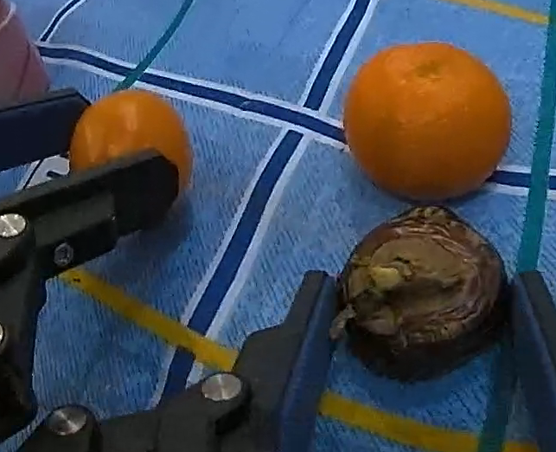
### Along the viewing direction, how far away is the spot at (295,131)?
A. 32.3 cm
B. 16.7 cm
B. 16.7 cm

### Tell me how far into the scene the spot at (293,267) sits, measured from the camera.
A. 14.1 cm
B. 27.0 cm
A. 14.1 cm

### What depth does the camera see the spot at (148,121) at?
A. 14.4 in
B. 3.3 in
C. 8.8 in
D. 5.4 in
D. 5.4 in

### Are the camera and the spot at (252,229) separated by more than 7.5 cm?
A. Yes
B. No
A. Yes

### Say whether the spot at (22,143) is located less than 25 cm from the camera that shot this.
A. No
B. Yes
B. Yes

